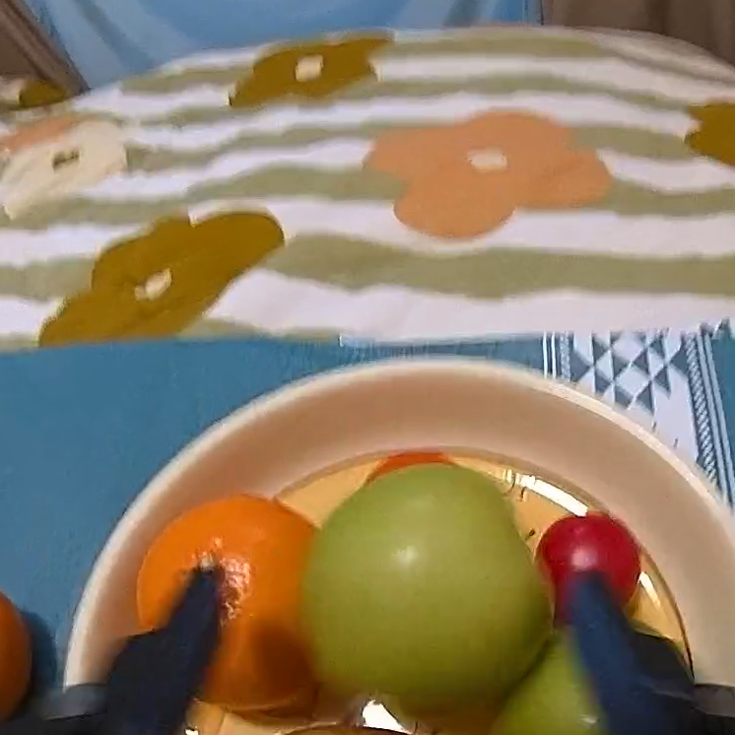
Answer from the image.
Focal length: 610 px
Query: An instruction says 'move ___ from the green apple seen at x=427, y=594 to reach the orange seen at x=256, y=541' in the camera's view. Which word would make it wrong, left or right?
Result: right
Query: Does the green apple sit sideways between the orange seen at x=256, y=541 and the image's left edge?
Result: no
